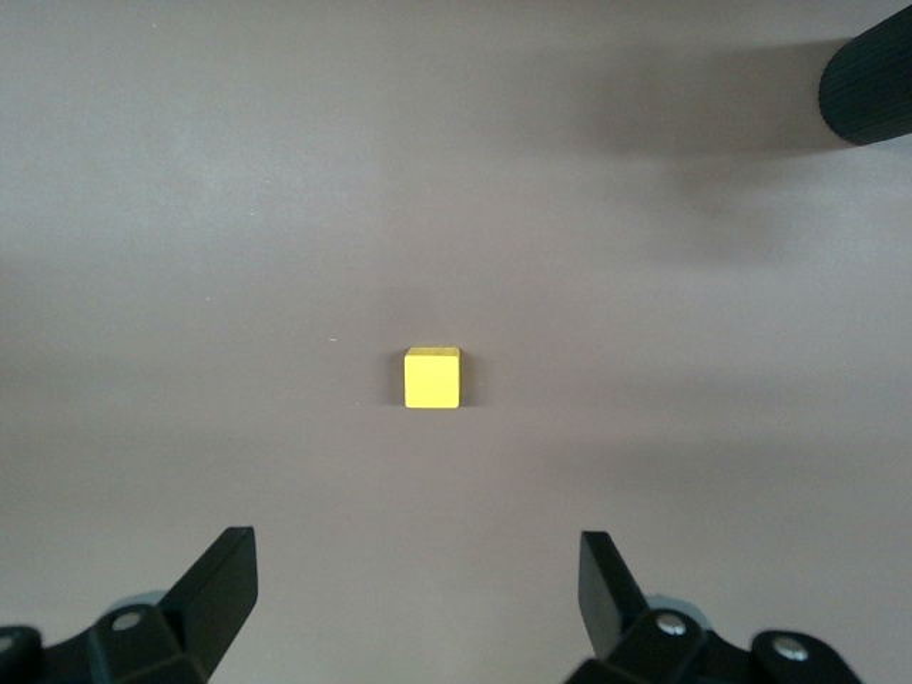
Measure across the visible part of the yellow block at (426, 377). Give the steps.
Physical size ≈ 5.2 cm
Opposite edges: (403, 377), (460, 377)
Size in the image = 460 - 403 = 57 px
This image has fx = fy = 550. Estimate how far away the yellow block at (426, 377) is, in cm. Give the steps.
Depth = focal length * physical size / size in the image = 550 * 5.2 / 57 = 50.2 cm
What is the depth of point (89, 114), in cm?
52.2
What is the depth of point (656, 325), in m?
0.539
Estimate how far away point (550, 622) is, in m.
0.593
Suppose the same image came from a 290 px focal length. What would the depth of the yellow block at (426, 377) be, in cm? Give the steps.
Depth = focal length * physical size / size in the image = 290 * 5.2 / 57 = 26.5 cm
